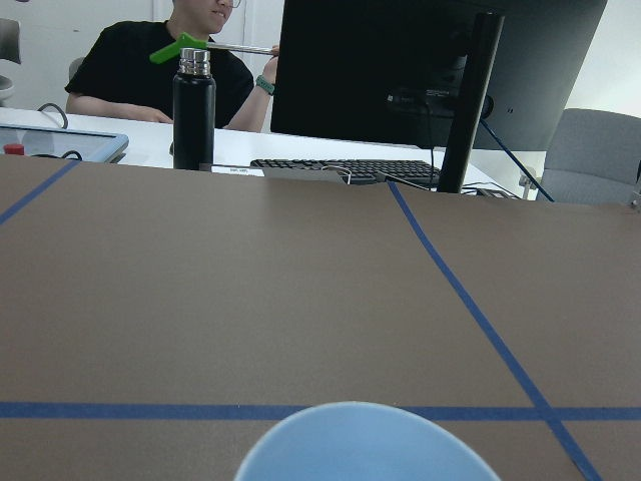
Is point (187,93) more than 10 inches from where the picture was taken? Return a boolean.
True
how far is it point (414,119) to point (466,151)
Use inches.
I get 4.0 inches.
I want the depth gap: how far behind point (447,413) is point (587,320)? Use inches.
Just about 4.6 inches.
How far away does point (188,78) sit from the point where this was shot? Use inches.
30.0 inches or so.
Hey, which is nearer the camera, point (414,119) or point (369,197)?
Pretty sure it's point (369,197).
Find the depth of point (466,151). Use inches.
27.2 inches or so.
